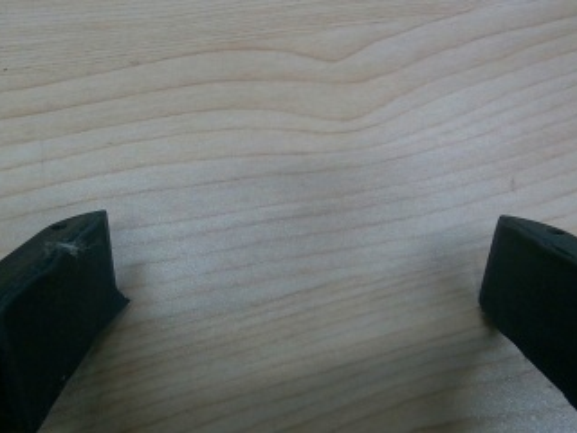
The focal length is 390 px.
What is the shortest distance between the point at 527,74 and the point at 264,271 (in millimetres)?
110

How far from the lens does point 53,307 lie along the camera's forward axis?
0.202ft

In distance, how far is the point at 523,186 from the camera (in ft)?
0.378

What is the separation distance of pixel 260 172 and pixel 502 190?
6.8cm

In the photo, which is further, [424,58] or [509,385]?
[424,58]

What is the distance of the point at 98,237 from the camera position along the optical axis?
0.075m

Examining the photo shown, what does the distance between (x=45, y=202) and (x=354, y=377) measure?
91 mm

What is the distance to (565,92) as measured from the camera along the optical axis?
132 millimetres

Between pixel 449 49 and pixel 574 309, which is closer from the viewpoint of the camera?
pixel 574 309

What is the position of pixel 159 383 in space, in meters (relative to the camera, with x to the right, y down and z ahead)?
(-0.029, 0.038, 0.086)

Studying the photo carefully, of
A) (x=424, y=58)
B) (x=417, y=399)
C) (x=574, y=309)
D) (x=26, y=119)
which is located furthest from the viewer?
(x=424, y=58)

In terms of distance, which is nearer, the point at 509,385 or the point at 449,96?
the point at 509,385

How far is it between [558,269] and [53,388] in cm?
8.9

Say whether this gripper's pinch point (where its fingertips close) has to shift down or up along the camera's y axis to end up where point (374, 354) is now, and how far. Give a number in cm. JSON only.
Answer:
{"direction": "down", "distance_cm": 2.6}

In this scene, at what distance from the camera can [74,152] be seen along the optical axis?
10.9 centimetres

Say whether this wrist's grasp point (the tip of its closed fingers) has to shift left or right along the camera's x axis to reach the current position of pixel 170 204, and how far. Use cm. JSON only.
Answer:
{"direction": "left", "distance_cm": 3.4}

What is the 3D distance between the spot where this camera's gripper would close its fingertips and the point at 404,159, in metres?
0.039

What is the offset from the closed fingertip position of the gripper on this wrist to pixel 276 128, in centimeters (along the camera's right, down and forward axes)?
(-0.6, -3.3, 0.5)

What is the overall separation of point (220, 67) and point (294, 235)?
0.063 meters

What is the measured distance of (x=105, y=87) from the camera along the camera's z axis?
4.71 inches

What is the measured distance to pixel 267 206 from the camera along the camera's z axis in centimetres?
10.7

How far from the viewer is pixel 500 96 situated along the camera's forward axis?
0.424 ft

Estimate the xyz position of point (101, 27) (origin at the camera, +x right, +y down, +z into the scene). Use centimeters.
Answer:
(-6.5, -6.6, 13.1)

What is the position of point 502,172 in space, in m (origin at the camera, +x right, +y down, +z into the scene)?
(0.061, -0.013, 0.117)

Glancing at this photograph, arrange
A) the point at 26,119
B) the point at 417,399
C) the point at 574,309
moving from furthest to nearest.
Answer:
the point at 26,119, the point at 417,399, the point at 574,309

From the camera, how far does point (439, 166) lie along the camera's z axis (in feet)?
0.381
